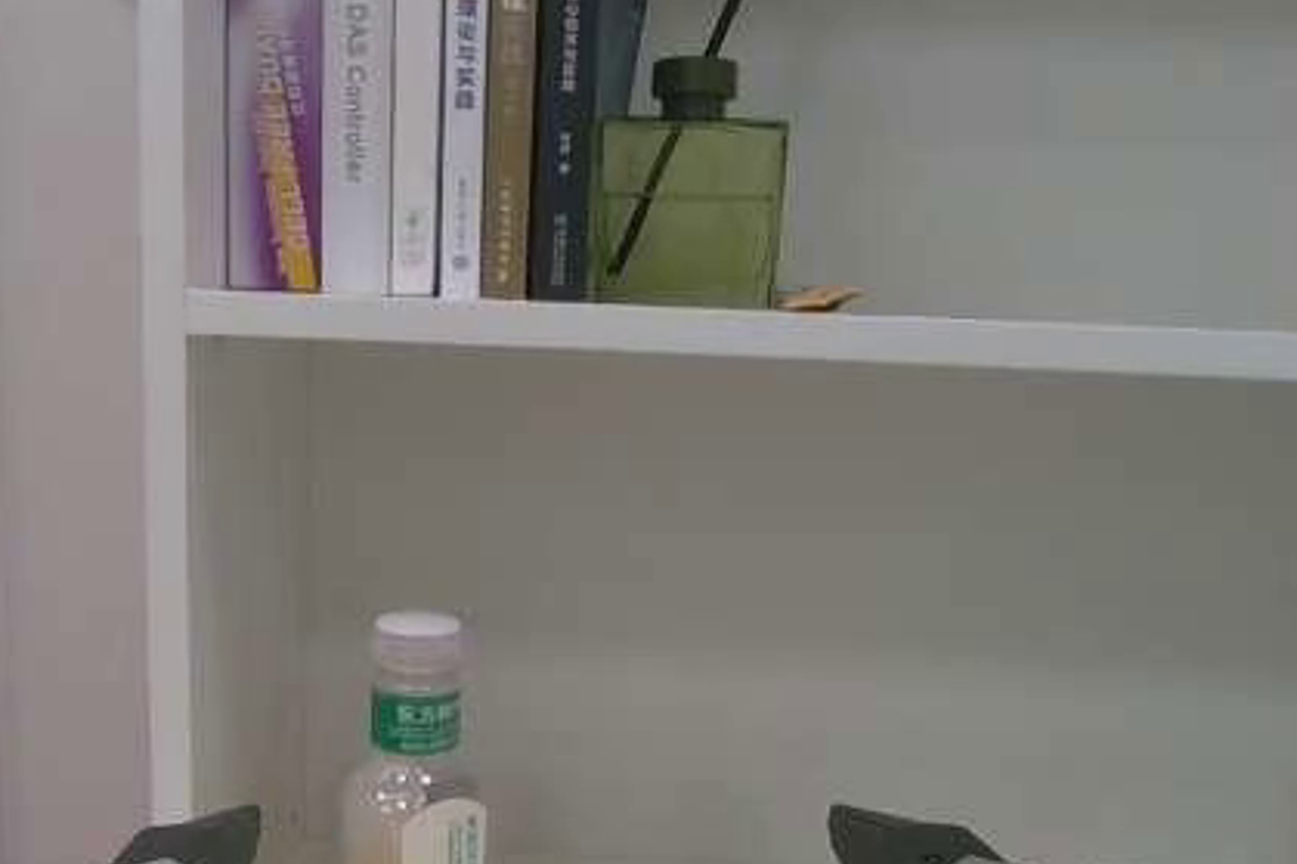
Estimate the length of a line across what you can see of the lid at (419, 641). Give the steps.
True span ≈ 4.0 cm
Opposite edges: (373, 641), (462, 641)
Span in pixels = 462 − 373 = 89 px
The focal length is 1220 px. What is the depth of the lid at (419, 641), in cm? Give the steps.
Distance = focal length × true span ÷ span in pixels = 1220 × 4.0 ÷ 89 = 54.8 cm
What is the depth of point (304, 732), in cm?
77.9
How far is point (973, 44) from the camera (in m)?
0.675
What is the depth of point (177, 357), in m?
0.497
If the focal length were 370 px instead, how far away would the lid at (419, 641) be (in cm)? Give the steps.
Distance = focal length × true span ÷ span in pixels = 370 × 4.0 ÷ 89 = 16.6 cm
